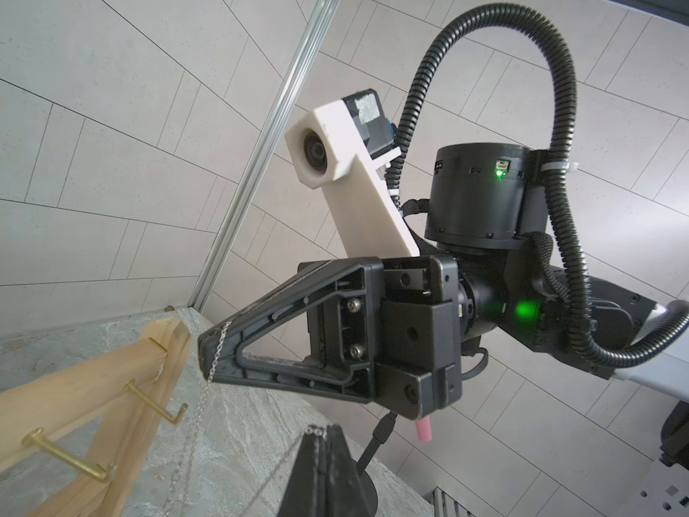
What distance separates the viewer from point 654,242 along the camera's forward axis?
53.8cm

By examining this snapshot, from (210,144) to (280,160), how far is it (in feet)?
0.57

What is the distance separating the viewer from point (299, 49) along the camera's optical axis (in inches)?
26.08

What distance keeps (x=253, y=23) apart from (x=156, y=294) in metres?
0.55

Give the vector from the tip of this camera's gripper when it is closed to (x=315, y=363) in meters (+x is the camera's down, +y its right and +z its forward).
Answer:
(0.001, -0.011, 0.064)

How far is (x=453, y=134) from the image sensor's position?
616mm

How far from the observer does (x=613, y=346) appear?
0.22 m

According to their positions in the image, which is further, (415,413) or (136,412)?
(136,412)

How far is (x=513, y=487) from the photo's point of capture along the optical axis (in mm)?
583

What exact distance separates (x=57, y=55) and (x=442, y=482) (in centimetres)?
91.5

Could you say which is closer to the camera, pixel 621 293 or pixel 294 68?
pixel 621 293

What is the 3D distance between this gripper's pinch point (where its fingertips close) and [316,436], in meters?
0.01

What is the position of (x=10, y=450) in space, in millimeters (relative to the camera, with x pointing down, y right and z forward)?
(57, -106, 82)

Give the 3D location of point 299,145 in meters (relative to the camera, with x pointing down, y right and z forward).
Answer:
(-0.057, -0.025, 0.158)

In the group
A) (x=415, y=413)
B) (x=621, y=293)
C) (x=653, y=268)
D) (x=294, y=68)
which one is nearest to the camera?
(x=415, y=413)

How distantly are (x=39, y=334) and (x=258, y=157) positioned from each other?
1.684ft

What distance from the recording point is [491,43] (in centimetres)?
59.9

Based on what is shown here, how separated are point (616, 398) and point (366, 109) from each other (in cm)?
68.9

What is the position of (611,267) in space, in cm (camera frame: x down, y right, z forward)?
(1.7, 48.0, 55.3)

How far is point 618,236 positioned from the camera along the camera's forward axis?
551mm

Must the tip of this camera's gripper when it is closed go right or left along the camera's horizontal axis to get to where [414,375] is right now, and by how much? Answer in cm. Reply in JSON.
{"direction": "right", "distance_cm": 3.8}

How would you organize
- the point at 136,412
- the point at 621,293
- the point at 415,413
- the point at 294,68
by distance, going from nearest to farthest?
the point at 415,413, the point at 136,412, the point at 621,293, the point at 294,68

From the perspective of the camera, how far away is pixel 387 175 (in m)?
0.18

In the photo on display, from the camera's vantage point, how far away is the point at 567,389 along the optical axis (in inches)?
22.15

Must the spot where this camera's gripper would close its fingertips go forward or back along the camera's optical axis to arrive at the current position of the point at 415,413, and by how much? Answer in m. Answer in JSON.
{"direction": "forward", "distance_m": 0.039}

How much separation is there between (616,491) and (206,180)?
3.178 ft

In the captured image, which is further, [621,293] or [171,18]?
[171,18]
